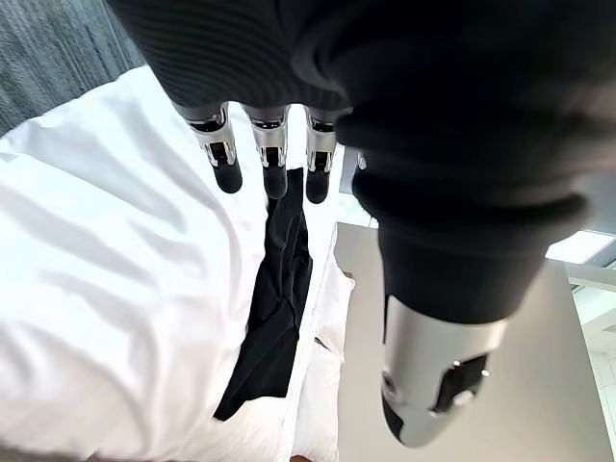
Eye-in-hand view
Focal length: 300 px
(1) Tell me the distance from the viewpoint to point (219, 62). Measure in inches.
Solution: Maybe 2.7 in.
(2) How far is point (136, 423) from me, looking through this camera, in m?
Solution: I'd say 0.262 m.
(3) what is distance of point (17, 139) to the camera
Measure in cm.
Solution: About 27.9 cm.
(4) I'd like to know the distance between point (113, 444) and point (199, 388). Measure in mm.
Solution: Close to 84 mm.
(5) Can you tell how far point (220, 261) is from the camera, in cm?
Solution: Its depth is about 30.0 cm.
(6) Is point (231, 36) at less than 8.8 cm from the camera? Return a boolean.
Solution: true
